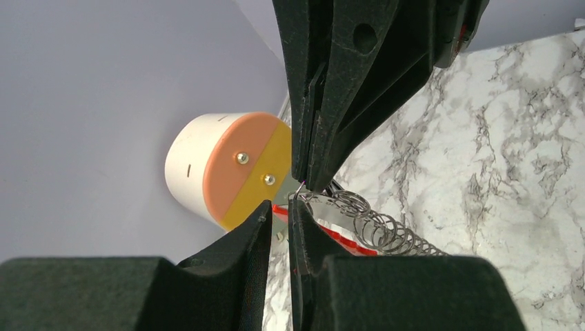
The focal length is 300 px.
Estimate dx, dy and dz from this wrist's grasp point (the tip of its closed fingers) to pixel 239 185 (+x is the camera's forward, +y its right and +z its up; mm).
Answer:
(372, -89, -9)

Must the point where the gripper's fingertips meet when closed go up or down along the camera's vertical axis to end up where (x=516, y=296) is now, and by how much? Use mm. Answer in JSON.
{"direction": "down", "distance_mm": 145}

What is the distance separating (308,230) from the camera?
0.10 meters

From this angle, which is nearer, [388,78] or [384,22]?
[384,22]

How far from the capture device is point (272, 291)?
23.05 inches

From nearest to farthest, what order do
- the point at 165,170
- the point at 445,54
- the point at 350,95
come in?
the point at 350,95, the point at 445,54, the point at 165,170

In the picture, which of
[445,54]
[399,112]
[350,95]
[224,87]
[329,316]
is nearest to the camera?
[329,316]

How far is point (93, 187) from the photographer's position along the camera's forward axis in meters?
0.52

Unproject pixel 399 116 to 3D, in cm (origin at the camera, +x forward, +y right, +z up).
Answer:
(64.0, 22.4, 11.4)

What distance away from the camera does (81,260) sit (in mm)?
33

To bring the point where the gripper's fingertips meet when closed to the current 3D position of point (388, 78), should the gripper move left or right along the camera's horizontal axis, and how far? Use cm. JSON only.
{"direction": "right", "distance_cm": 4.6}

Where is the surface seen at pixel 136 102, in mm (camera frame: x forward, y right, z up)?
(572, -306, 129)

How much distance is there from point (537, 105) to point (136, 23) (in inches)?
28.95

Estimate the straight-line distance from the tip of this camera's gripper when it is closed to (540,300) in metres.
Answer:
0.41

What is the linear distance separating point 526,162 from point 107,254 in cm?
72.1

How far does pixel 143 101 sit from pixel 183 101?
0.290 feet

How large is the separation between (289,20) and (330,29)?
0.58 inches

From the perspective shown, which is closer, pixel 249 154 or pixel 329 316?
pixel 329 316

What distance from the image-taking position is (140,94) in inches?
22.75

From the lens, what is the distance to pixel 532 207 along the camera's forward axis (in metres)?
0.42

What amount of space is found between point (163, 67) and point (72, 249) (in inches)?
14.94

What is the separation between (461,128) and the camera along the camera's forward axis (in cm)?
54.6

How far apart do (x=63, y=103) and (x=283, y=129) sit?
36.9 centimetres

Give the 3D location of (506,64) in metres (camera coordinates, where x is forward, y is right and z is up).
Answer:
(0.563, 0.401, 0.200)

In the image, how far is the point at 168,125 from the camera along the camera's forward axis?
24.60 inches

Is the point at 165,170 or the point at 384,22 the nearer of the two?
the point at 384,22

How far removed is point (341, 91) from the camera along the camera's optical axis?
10.7 cm
